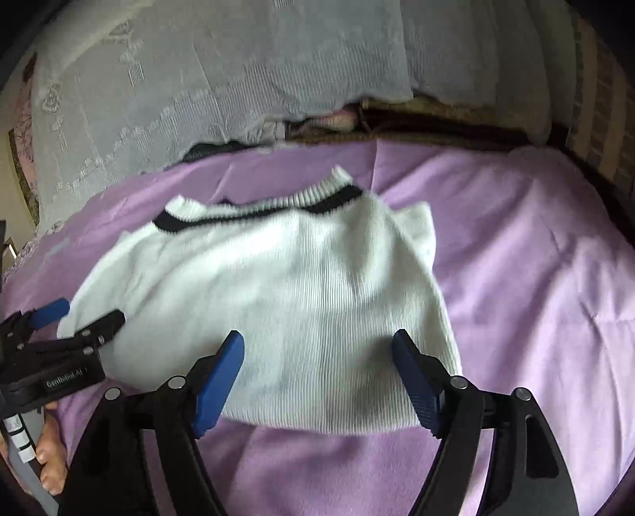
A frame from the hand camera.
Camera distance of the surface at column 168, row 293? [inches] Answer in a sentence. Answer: The depth is 6.2 in.
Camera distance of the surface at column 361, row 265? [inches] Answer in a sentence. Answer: The depth is 6.6 in.
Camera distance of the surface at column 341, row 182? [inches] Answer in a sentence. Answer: The depth is 9.8 in.
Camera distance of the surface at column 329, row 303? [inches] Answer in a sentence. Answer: The depth is 6.1 in.
